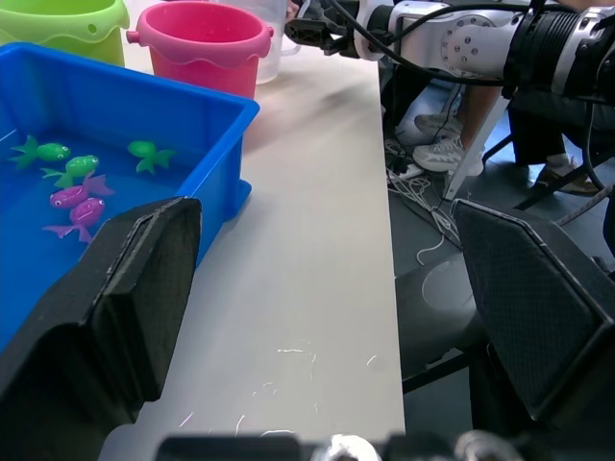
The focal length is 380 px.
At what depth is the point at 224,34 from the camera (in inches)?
14.97

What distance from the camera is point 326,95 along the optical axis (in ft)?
1.53

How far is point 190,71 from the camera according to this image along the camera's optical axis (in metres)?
0.31

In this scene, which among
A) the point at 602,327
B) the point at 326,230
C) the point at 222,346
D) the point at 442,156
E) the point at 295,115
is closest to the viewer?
the point at 602,327

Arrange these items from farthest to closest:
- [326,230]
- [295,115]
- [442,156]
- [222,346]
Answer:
1. [442,156]
2. [295,115]
3. [326,230]
4. [222,346]

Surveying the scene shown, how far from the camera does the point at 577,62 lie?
290 mm

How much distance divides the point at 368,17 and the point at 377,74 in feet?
0.45

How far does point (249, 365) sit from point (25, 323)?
0.18m

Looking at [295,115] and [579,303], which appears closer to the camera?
[579,303]

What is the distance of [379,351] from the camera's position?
0.792 feet

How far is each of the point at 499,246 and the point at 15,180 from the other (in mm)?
318

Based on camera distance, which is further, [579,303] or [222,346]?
[222,346]

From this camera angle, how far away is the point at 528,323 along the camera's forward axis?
69 mm

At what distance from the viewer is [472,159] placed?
1266mm

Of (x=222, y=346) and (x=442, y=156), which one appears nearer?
(x=222, y=346)

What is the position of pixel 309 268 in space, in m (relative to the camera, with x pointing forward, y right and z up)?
(0.276, 0.003, -0.029)

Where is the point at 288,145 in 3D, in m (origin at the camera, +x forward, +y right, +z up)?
(0.383, -0.018, 0.084)

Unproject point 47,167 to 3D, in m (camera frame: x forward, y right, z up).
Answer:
(0.283, -0.196, 0.046)

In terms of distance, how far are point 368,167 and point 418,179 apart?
1132 millimetres

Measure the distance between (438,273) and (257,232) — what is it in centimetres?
20.1

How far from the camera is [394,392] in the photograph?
22.4 cm

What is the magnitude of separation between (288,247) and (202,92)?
0.418 feet

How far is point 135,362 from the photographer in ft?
0.21
